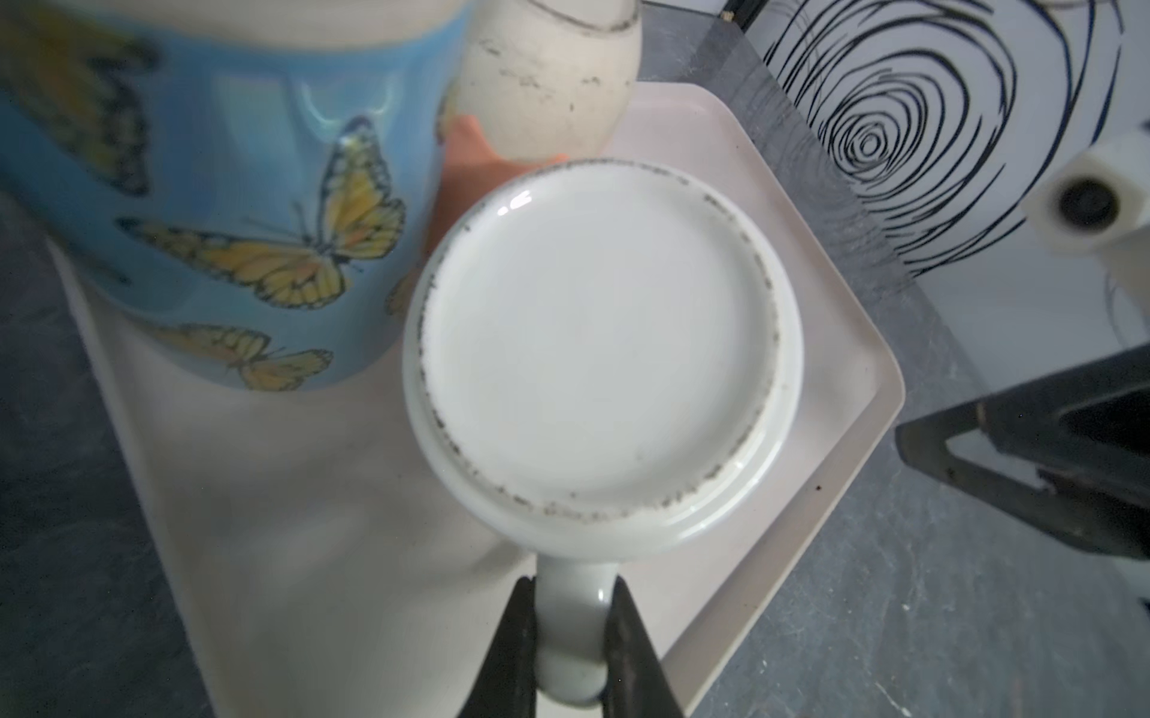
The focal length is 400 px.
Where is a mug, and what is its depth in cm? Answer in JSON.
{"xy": [604, 330], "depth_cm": 7.3}
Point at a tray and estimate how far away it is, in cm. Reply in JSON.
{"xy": [341, 581], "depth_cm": 11.8}
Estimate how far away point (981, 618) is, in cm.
25.1
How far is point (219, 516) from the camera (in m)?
0.111
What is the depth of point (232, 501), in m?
0.114
